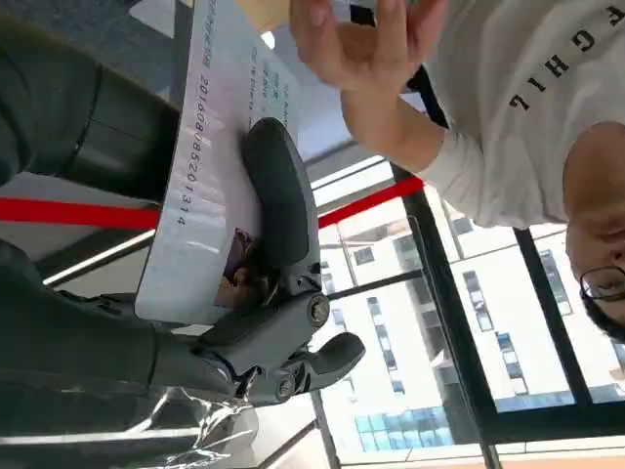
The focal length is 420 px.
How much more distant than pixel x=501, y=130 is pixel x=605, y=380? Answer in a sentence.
It's 2.14 meters deeper.
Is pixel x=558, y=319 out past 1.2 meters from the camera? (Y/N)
Y
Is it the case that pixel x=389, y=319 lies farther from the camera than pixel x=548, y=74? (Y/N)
Y
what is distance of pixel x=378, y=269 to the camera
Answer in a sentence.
The camera is 3.76 meters from pixel x=378, y=269.
